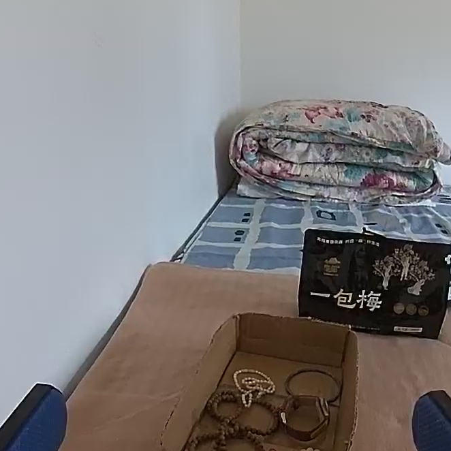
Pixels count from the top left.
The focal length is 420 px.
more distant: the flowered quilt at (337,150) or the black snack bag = The flowered quilt
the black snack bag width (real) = 5.7 in
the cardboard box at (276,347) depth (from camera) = 22.1 in
